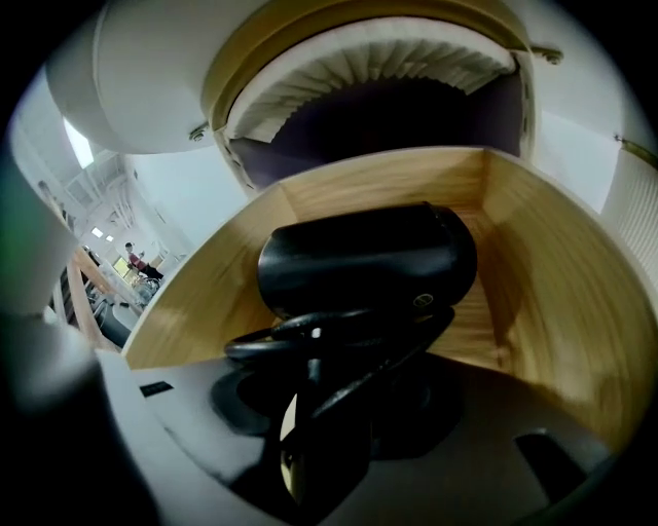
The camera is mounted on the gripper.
Compare the depth of the point at (223, 176) and the point at (221, 214); which is closer to the camera? The point at (223, 176)
Depth estimate for the point at (190, 231), please. Measure in mm. Around 1530 millimeters
Give an estimate of the distance between the point at (190, 231) and the point at (210, 193). Measure in mm. Around 1094 millimeters
camera to the point at (209, 168) distance pls
Measure in mm. Around 722 millimeters
From the camera, how far is the point at (200, 160), in mm? Around 688 millimeters
I want to know how far the point at (230, 192) is from the camera. Measure in mm. Around 820 millimeters
From the camera, how far is the point at (210, 193), in mm? Around 892 millimeters
So how far is the point at (221, 214) from the point at (200, 160), in mm? Around 425 millimeters
